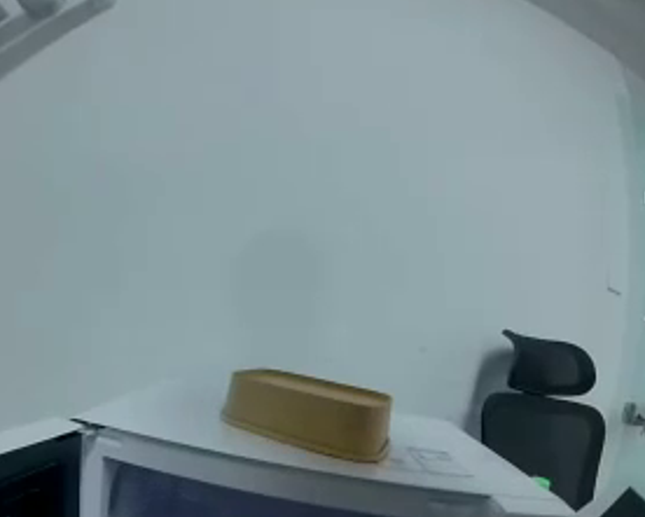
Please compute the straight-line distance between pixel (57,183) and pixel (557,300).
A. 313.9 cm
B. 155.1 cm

B.

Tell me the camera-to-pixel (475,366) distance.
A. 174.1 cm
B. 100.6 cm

B.

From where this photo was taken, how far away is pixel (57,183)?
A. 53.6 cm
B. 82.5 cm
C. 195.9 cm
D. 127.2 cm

B.

